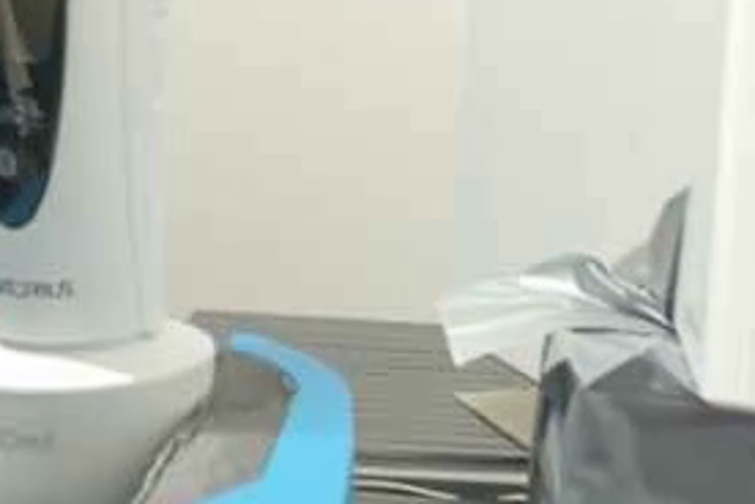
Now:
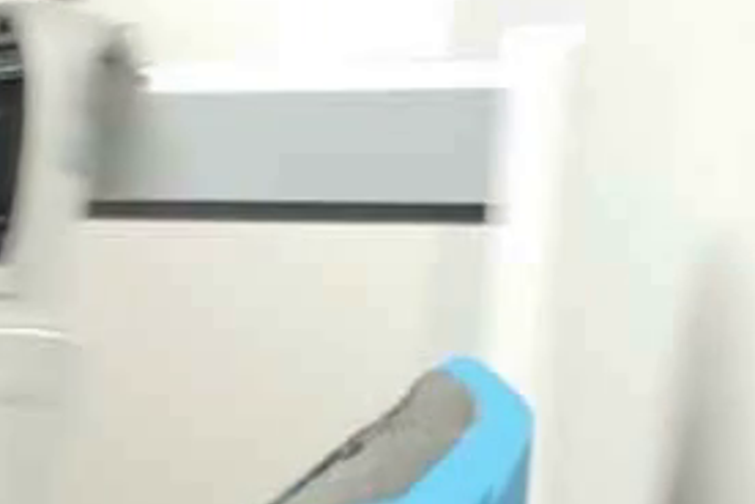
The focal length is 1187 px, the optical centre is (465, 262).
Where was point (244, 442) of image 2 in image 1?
[200, 12]
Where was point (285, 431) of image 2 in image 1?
[245, 0]
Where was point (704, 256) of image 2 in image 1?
out of view
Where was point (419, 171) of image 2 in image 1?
out of view
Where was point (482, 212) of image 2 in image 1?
out of view
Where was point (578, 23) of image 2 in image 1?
out of view
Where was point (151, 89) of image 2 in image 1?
out of view
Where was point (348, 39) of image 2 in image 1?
out of view
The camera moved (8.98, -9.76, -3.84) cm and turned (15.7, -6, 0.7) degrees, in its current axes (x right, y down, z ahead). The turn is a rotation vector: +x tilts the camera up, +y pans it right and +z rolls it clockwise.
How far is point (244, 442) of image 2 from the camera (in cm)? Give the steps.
In image 1: (200, 12)
Lens distortion: small
Corrected for the turn = (200, 12) rotated by (-15.7, 6, -0.7) degrees = (331, 345)
Disparity in y = 345 - 442 = -97 px
Pixels from centre = 345 - 262 = 83 px
Depth = (focal length · move down - pixels from centre · move ahead) / disparity = (1187 · (-9.76) - 83 · (-3.84)) / (-97) = (-11585.12 - (-318.72)) / (-97) = -11266.4 / (-97) = 116.1 cm
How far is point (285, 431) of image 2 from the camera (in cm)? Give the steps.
In image 1: (245, 0)
Lens distortion: small
Corrected for the turn = (245, 0) rotated by (-15.7, 6, -0.7) degrees = (375, 333)
Disparity in y = 333 - 431 = -98 px
Pixels from centre = 333 - 262 = 71 px
Depth = (focal length · move down - pixels from centre · move ahead) / disparity = (1187 · (-9.76) - 71 · (-3.84)) / (-98) = (-11585.12 - (-272.64)) / (-98) = -11312.48 / (-98) = 115.4 cm
